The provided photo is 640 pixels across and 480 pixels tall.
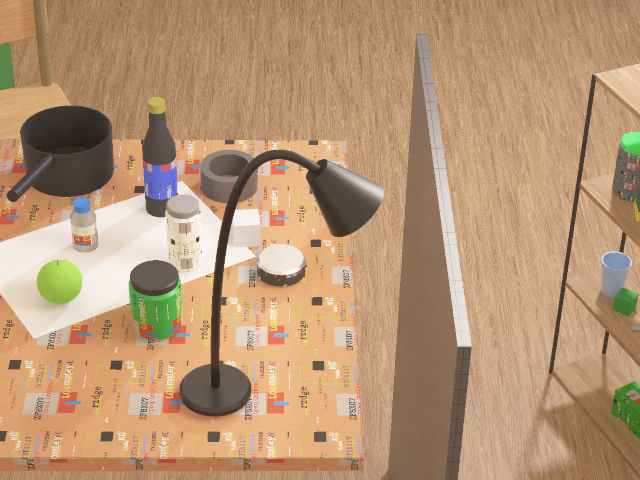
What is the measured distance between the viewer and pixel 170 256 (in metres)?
2.687

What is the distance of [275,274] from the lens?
8.696 ft

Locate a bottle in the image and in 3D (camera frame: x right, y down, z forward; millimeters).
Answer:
(84,226), at (-413, -24, 2704)

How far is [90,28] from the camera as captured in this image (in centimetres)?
523.4

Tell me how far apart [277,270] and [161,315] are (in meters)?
0.239

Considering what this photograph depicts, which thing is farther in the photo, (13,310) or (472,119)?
(472,119)

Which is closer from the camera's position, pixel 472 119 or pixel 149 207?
pixel 149 207

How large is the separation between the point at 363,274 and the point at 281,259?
153.1 cm

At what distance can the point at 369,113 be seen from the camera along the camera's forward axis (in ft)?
15.884

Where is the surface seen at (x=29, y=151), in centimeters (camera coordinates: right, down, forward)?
(-53.4, -16.3, 283.9)

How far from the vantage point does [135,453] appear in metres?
2.346

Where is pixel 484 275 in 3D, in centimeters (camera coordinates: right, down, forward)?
(44.8, 9.7, 420.2)

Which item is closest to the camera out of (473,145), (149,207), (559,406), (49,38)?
(149,207)

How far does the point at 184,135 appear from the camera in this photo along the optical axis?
4723 mm

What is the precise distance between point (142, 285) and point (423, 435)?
0.588m

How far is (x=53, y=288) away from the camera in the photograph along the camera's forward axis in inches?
101.55

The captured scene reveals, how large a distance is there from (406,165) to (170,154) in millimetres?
1936

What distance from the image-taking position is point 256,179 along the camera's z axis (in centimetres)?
288.3

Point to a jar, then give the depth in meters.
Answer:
(184, 232), 2.642 meters
